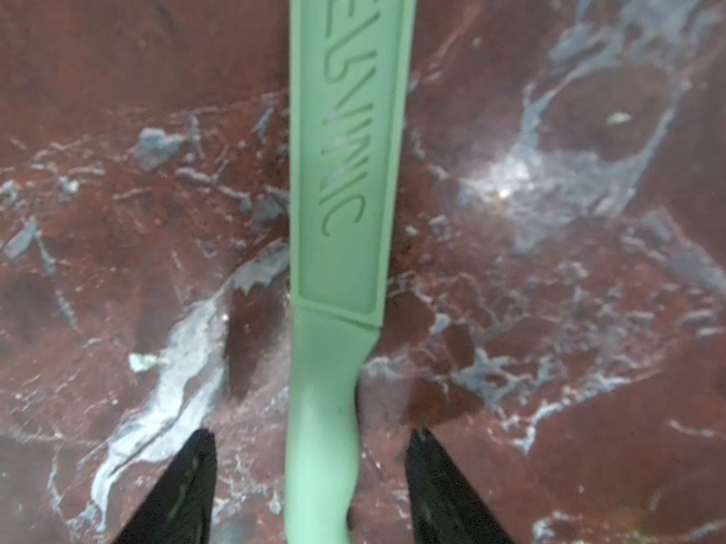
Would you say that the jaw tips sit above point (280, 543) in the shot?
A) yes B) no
A
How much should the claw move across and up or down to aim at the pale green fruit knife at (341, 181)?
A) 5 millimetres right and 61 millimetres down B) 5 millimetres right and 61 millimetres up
B
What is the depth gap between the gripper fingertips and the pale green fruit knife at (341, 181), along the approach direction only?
6 millimetres
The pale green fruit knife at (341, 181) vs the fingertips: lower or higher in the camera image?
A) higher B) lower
A
